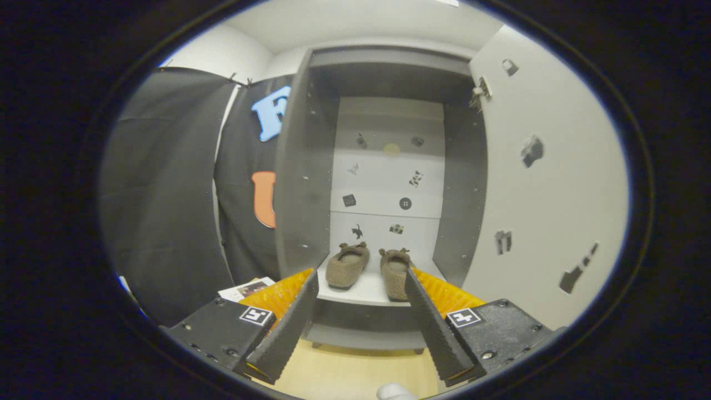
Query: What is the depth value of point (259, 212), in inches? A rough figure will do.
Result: 29 inches
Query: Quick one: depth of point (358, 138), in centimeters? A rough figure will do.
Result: 54 centimeters
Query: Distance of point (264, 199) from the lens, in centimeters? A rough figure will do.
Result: 73 centimeters
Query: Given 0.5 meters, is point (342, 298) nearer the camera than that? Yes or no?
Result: yes
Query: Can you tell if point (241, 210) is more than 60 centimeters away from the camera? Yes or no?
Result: yes
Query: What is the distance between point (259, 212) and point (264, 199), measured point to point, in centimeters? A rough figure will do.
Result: 8 centimeters
